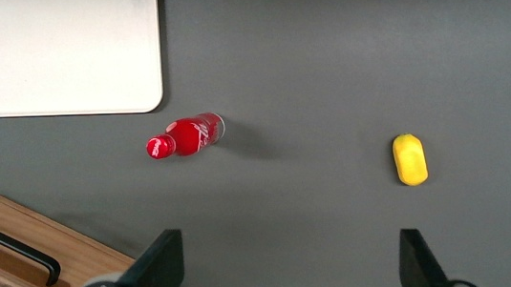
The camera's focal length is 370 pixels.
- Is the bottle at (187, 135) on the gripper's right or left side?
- left
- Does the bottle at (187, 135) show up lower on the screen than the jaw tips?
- no
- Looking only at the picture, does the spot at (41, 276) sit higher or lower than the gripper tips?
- lower
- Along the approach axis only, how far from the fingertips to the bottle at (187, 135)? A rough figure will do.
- approx. 13 in
